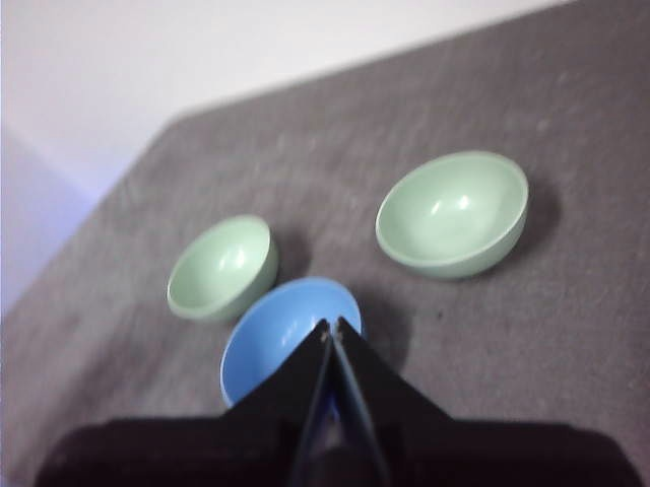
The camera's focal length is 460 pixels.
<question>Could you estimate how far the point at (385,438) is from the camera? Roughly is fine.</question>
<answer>7cm</answer>
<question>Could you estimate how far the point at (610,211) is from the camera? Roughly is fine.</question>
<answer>39cm</answer>
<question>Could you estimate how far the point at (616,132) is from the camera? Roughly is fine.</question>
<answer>44cm</answer>
